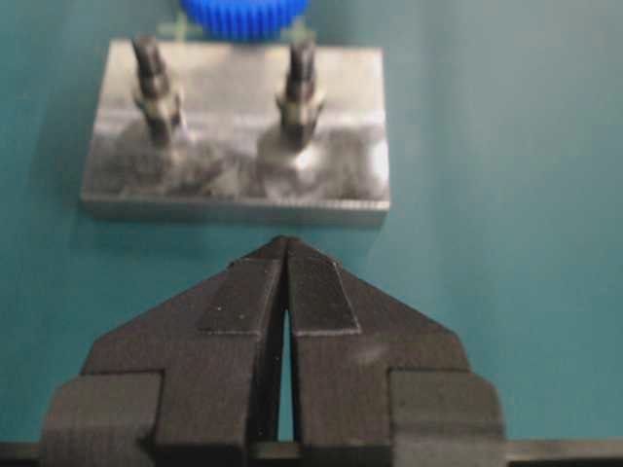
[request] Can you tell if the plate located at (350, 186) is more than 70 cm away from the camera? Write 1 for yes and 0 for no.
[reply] 0
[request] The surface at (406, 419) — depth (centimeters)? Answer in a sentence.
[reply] Along the camera's viewing axis, the surface at (406, 419) is 7.3 cm out.
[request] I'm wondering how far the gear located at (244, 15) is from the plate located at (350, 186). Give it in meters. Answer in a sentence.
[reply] The 3D distance between the plate located at (350, 186) and the gear located at (244, 15) comes to 0.140 m.
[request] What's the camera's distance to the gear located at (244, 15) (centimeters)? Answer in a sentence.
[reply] The distance from the camera to the gear located at (244, 15) is 37.5 cm.
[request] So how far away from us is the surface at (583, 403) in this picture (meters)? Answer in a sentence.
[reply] The surface at (583, 403) sits 0.280 m from the camera.
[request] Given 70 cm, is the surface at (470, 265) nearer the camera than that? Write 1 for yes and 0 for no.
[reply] 1
